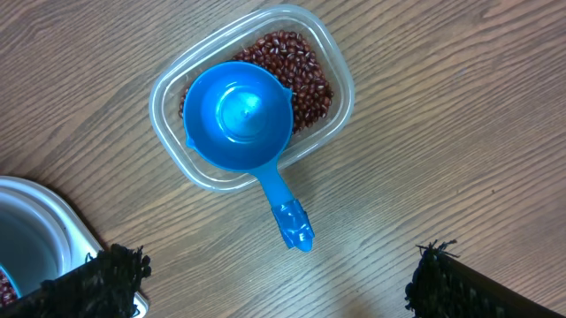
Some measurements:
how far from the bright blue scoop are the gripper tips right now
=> ~194 millimeters
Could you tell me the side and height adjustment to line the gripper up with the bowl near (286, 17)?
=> 3 millimeters to the right, then 78 millimeters up
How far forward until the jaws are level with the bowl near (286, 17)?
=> ~173 millimeters
